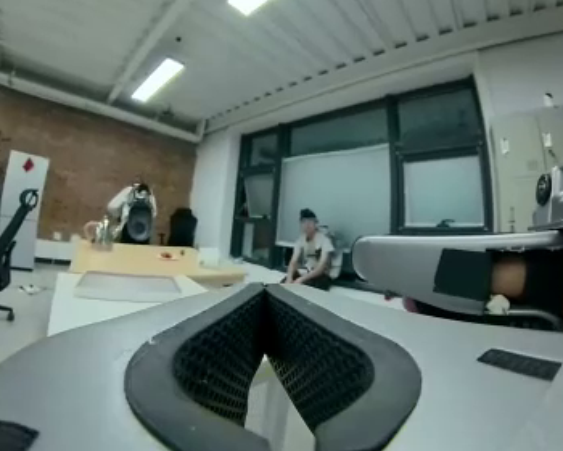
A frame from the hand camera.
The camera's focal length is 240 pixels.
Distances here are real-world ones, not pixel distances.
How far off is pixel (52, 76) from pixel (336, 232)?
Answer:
That's roughly 15.9 feet.
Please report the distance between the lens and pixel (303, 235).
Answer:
Somewhere near 8.9 feet.
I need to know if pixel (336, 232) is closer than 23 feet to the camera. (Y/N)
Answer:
Y
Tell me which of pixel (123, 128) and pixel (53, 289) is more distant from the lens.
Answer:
Pixel (123, 128) is further away.
